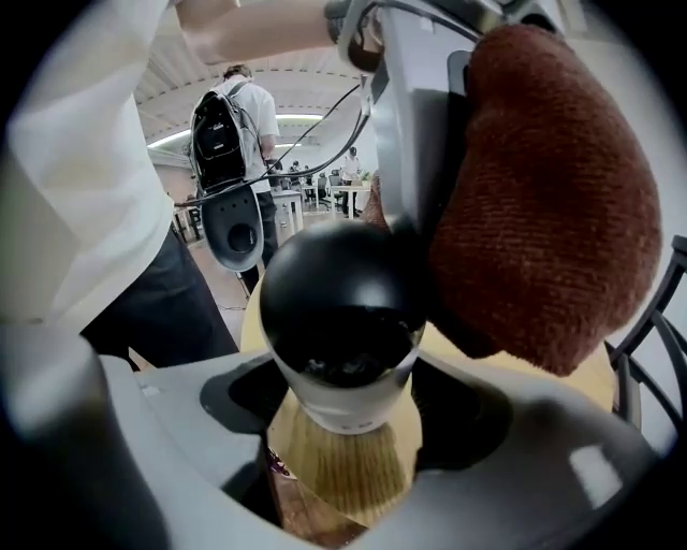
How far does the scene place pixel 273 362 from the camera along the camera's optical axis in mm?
66

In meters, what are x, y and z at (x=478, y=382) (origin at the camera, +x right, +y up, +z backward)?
(0.045, -0.038, -0.040)

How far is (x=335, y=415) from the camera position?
2.57 inches

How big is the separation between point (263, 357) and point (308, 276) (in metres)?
0.049

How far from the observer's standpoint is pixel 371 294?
0.156 ft

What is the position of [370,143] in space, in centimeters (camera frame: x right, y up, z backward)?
(45.8, 240.6, -255.3)

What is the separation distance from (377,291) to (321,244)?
0.077ft

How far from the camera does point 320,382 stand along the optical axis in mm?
52

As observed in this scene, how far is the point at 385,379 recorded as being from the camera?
54mm

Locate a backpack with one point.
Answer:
(232, 129)

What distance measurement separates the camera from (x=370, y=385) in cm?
5.2

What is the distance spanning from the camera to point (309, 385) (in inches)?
2.13

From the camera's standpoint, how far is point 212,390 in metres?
0.037

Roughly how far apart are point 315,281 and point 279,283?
1.3 centimetres

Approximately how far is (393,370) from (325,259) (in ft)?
0.154
